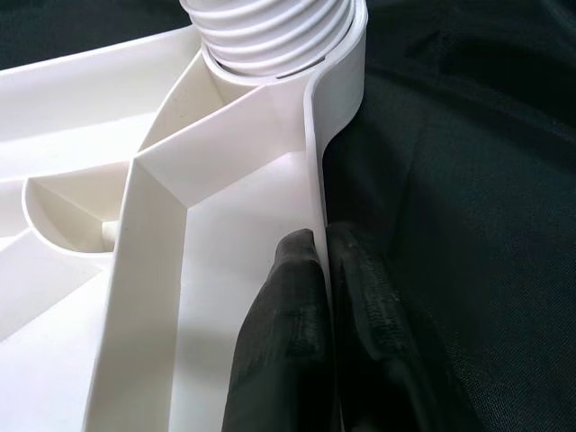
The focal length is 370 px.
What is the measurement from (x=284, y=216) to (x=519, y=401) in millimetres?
88

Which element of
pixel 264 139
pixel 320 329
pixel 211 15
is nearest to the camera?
pixel 320 329

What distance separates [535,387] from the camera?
9.1cm

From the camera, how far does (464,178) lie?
11.9 cm

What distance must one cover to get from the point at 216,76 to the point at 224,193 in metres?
0.045

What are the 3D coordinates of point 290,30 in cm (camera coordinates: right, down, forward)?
(0.0, -5.0, 9.8)

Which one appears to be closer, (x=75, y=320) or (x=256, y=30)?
(x=256, y=30)

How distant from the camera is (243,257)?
0.133 meters

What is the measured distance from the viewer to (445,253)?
0.365 feet

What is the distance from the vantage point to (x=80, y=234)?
0.474ft

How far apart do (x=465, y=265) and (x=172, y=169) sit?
0.105 metres

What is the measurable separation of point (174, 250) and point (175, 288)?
0.015m

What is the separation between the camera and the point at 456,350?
9.9 centimetres

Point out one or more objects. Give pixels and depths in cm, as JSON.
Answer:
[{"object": "ribbed socket", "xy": [269, 37], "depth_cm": 9.9}]

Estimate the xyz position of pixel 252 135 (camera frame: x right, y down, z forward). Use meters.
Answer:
(-0.014, -0.030, 0.135)

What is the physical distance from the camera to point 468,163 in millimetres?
121

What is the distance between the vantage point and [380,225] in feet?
0.393

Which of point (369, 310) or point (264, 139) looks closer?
point (369, 310)
